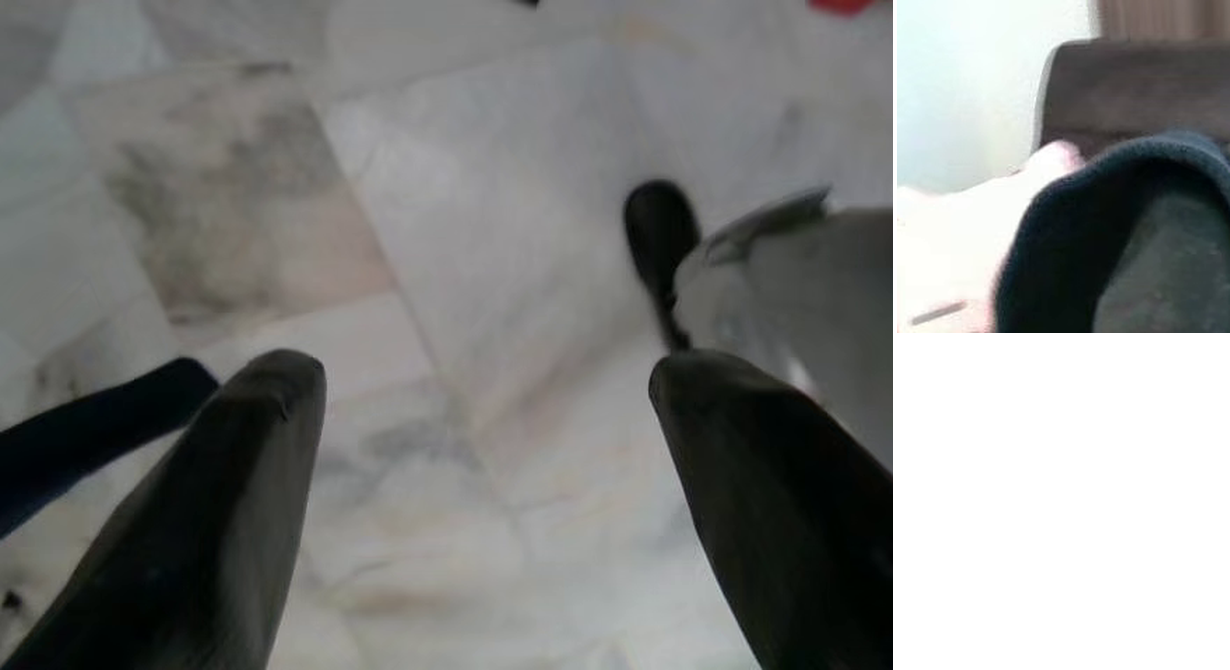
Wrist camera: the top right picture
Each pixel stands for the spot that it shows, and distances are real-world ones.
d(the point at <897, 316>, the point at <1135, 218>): 78 centimetres
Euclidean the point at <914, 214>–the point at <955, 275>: 11 centimetres
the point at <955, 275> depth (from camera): 80 centimetres
